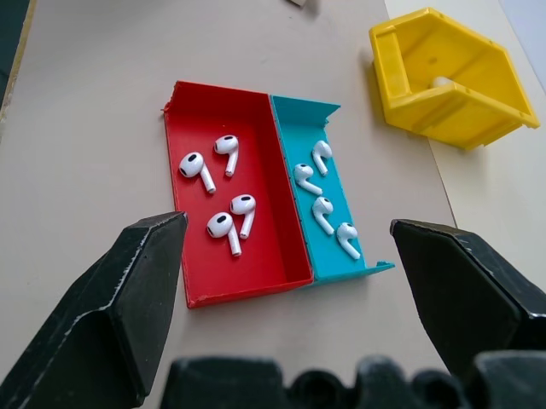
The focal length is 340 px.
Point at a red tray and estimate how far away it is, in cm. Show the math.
Location: (201, 112)
Edge pixels: (174, 196), (288, 180)
Apparent size = sqrt((288 - 174)**2 + (196 - 180)**2) = 115 px
True size ~ 7.8 cm
Depth = focal length * true size / apparent size = 340 * 7.8 / 115 = 23.1 cm
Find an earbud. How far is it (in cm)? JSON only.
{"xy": [192, 165], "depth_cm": 22.5}
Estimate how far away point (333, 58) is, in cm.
37.2
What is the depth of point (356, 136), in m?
0.333
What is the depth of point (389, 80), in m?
0.339
